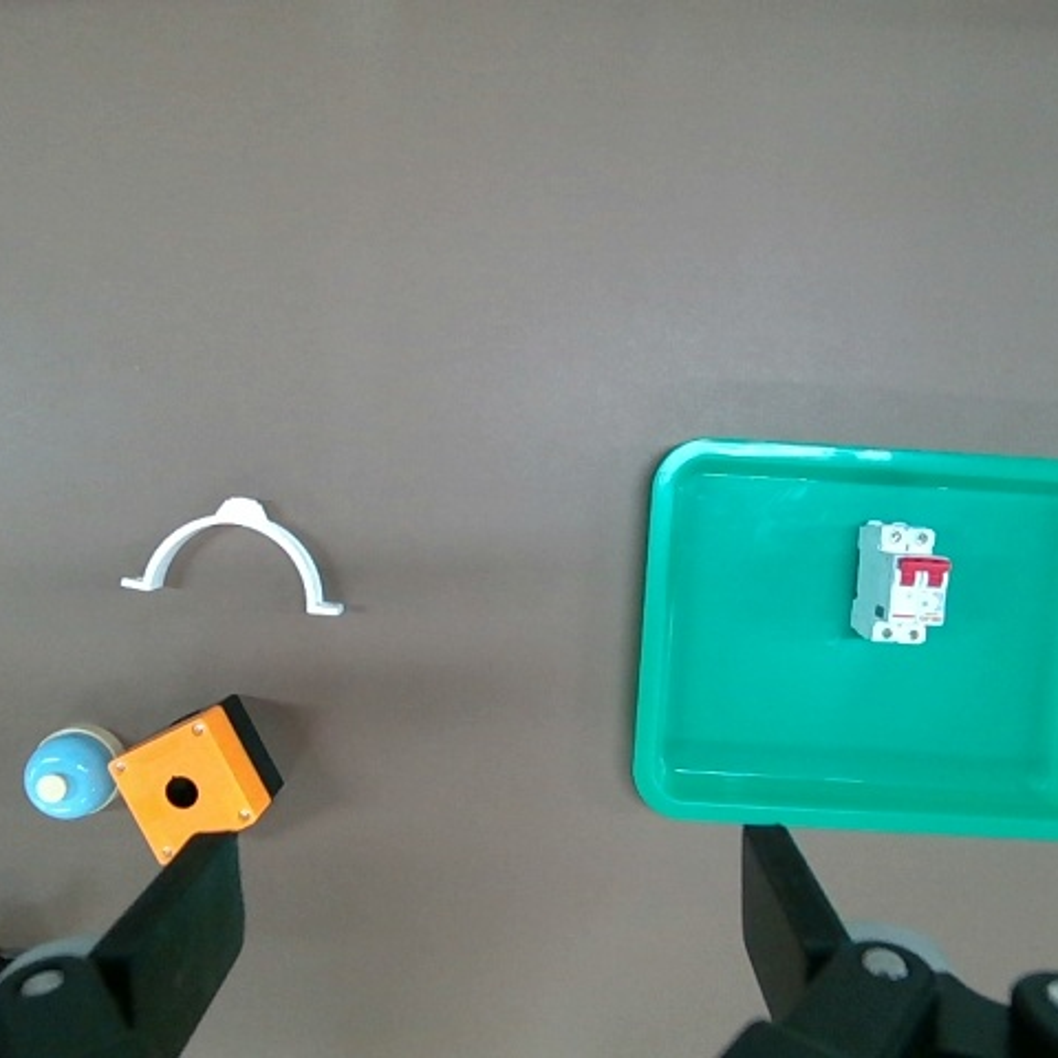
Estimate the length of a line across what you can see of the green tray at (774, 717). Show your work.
Actual size ≈ 26.2 cm
Edges: (875, 826), (898, 452)
Apparent size = √((898 − 875)² + (826 − 452)²) = 375 px
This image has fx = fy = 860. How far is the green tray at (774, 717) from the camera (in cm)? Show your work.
Depth = focal length × actual size ÷ apparent size = 860 × 26.2 ÷ 375 = 60.1 cm
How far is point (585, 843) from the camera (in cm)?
62.2
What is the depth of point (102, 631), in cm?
60.9
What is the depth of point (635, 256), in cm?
58.6
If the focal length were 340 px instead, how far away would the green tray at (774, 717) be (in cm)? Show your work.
Depth = focal length × actual size ÷ apparent size = 340 × 26.2 ÷ 375 = 23.8 cm
